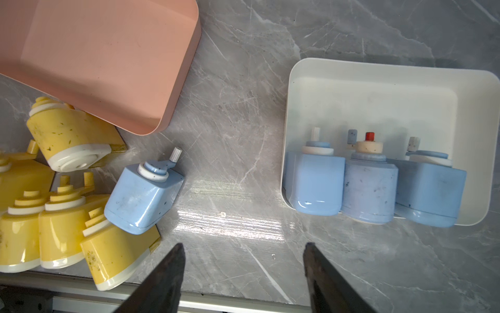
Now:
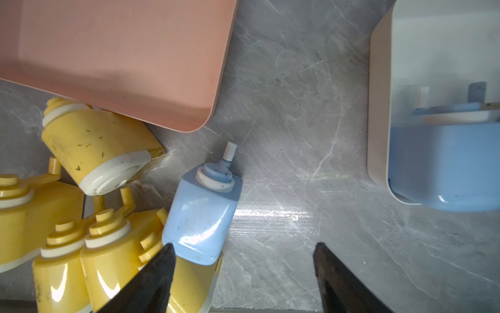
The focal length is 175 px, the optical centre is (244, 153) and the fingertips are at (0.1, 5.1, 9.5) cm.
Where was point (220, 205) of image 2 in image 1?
[150, 190]
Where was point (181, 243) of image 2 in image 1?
[116, 214]
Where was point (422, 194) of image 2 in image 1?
[293, 200]
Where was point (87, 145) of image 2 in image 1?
[59, 133]
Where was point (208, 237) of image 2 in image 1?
[138, 212]
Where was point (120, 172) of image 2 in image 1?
[81, 157]
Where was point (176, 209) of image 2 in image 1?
[117, 189]
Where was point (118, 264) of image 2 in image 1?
[68, 225]
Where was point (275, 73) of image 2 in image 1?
[218, 101]
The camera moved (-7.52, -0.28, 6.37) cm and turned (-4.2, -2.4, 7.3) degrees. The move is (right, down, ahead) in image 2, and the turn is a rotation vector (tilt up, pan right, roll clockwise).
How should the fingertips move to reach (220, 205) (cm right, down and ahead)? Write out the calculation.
In image 1: (150, 190)
Lens distortion: small
Corrected for the turn = (150, 190) rotated by (4.2, 2.4, -7.3) degrees = (165, 187)
Parallax in x = 165 − 220 = -55 px
Pixels from centre = 165 − 244 = -79 px
Depth = (focal length × move right − pixels from centre × move ahead) ÷ parallax = (175 × (-7.52) − (-79) × 6.37) ÷ (-55) = (-1316 − (-503.23)) ÷ (-55) = -812.77 ÷ (-55) = 14.8 cm
Right of the camera ≈ -2.1 cm
Down from the camera ≈ 4.1 cm
Offset = (right, down, depth) − fingertips = (-2.1, 4.1, 14.8) − (0.1, 5.1, 9.5) = (-2.2, -1.0, 5.3) cm
Would the fingertips close on that exact spot? no
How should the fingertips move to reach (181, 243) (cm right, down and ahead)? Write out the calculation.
In image 1: (116, 214)
Lens distortion: small
Corrected for the turn = (116, 214) rotated by (4.2, 2.4, -7.3) degrees = (137, 213)
Parallax in x = 137 − 181 = -44 px
Pixels from centre = 137 − 244 = -107 px
Depth = (focal length × move right − pixels from centre × move ahead) ÷ parallax = (175 × (-7.52) − (-107) × 6.37) ÷ (-44) = (-1316 − (-681.59)) ÷ (-44) = -634.41 ÷ (-44) = 14.4 cm
Right of the camera ≈ -5.3 cm
Down from the camera ≈ 6.9 cm
Offset = (right, down, depth) − fingertips = (-5.3, 6.9, 14.4) − (0.1, 5.1, 9.5) = (-5.4, 1.8, 4.9) cm
Would the fingertips close on that exact spot? no
